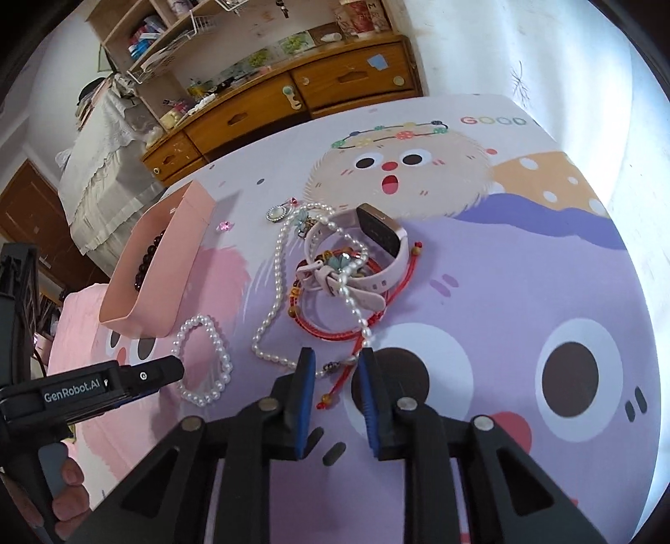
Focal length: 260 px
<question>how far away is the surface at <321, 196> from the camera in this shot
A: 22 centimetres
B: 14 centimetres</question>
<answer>A</answer>
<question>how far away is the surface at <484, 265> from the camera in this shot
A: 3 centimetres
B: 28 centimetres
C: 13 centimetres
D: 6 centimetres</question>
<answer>C</answer>
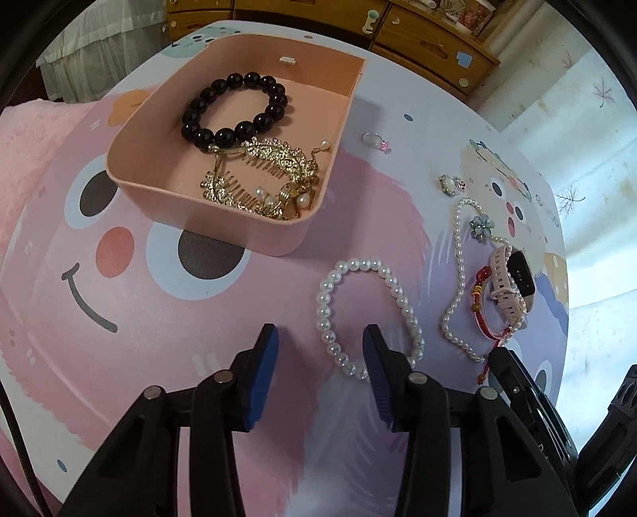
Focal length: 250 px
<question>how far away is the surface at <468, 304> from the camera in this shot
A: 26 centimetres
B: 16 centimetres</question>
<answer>B</answer>
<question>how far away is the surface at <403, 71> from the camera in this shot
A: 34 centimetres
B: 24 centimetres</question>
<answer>B</answer>
